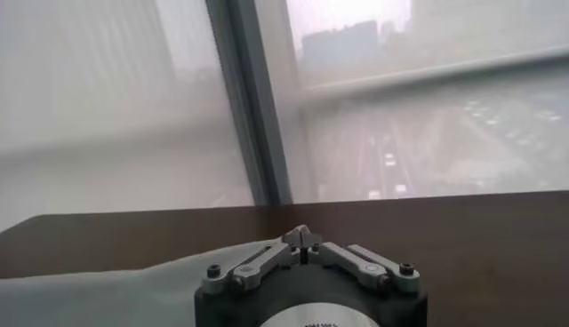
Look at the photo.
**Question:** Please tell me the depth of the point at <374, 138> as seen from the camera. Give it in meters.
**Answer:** 0.611 m.

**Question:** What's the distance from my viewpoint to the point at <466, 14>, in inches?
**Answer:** 19.7 in.

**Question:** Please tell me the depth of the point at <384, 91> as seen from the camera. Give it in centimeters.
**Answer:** 57.3 cm.

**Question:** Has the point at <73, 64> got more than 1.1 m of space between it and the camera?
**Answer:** No.

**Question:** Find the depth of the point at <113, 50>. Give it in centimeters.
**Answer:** 66.0 cm.

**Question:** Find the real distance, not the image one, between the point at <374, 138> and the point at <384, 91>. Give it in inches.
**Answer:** 3.8 in.

